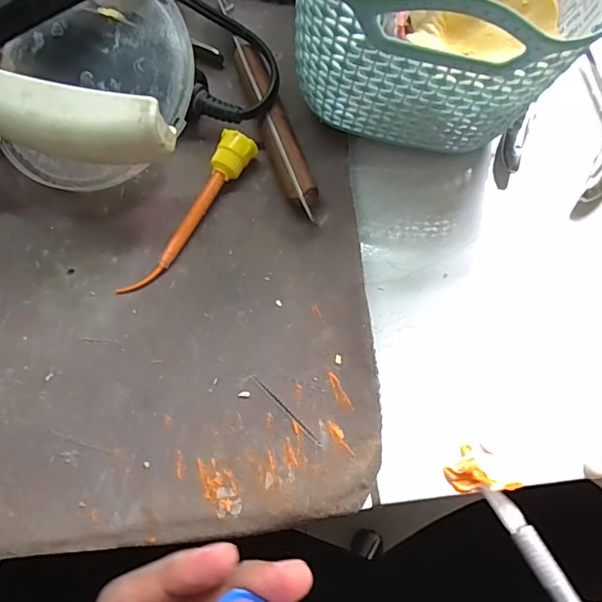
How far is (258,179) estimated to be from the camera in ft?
0.783

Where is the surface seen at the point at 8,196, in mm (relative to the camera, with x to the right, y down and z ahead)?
(-138, -49, 235)

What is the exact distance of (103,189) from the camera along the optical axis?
0.773 feet

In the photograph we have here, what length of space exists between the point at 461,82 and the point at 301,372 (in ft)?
0.420

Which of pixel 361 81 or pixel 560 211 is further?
pixel 560 211

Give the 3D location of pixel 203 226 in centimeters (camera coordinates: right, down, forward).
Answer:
(-4.5, -3.4, 22.9)

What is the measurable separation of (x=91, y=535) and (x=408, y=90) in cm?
20.8

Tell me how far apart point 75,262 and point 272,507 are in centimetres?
13.7

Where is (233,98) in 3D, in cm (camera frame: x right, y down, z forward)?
(-3.5, -10.5, 25.9)

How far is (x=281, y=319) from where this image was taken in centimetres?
21.5

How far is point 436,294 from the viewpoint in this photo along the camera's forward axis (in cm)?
22.2

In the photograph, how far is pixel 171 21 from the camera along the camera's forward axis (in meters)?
0.223

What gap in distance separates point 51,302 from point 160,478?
0.297ft

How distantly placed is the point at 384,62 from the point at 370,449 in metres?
0.147

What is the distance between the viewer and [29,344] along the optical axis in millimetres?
211

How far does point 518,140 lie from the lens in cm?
23.6

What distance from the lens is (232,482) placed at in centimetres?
19.3

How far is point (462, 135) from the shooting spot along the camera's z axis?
0.219 meters

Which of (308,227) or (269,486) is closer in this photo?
(269,486)

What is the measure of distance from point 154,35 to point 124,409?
16.6 centimetres
